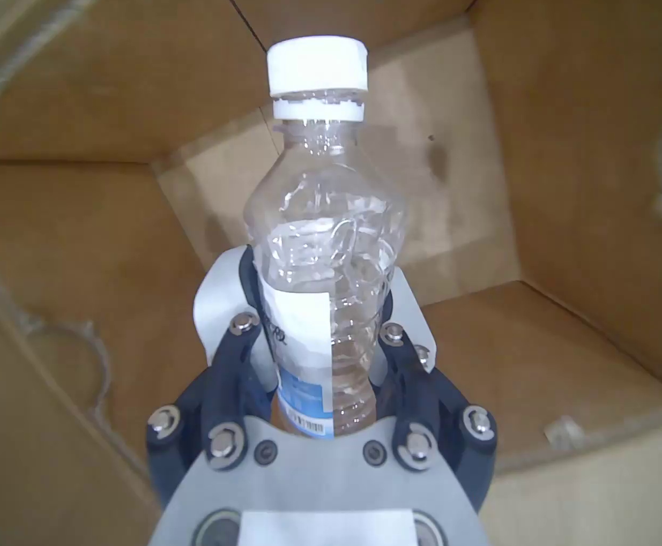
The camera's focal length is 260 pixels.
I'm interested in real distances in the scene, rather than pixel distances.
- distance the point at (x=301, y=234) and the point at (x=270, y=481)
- 68 mm
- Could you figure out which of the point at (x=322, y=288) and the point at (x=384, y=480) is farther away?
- The point at (x=322, y=288)
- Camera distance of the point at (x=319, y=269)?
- 90 mm
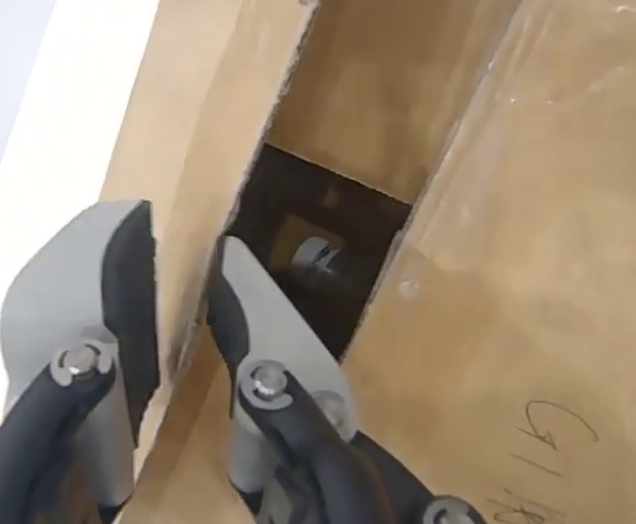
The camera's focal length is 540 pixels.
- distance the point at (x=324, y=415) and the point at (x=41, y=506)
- 45 mm
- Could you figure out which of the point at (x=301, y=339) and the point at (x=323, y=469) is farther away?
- The point at (x=301, y=339)
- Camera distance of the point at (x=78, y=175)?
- 442 mm
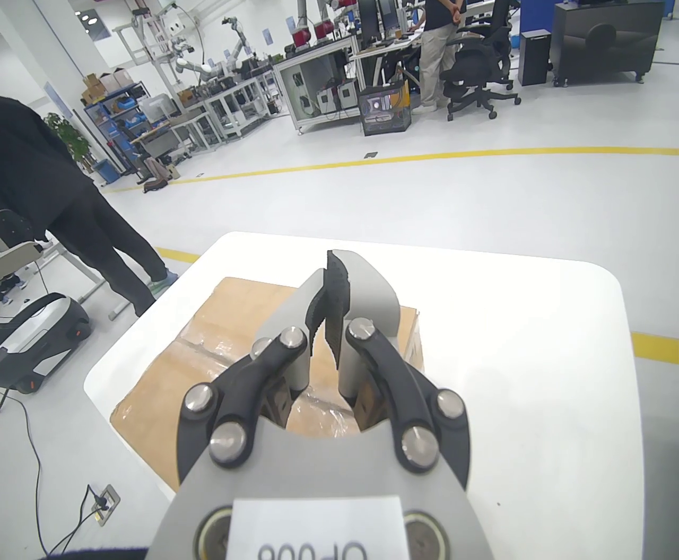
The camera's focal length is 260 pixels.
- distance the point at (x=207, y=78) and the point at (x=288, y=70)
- 1987 mm
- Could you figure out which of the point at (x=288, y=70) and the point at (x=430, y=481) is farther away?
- The point at (x=288, y=70)
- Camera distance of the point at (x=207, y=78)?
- 4035 mm
